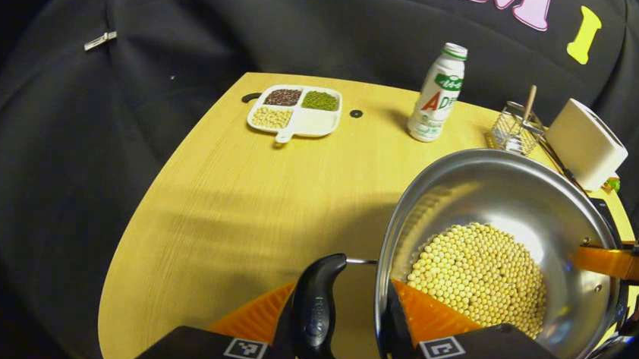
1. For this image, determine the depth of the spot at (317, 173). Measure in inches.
Approx. 13 inches
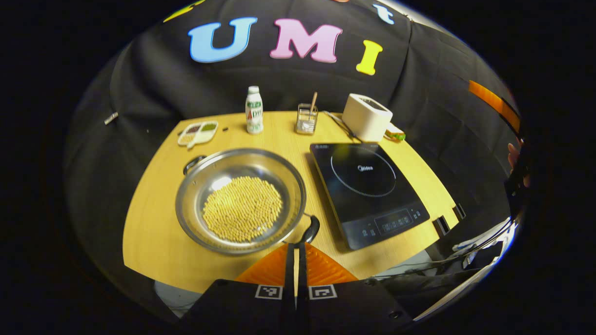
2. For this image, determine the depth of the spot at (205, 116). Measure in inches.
Approx. 27 inches
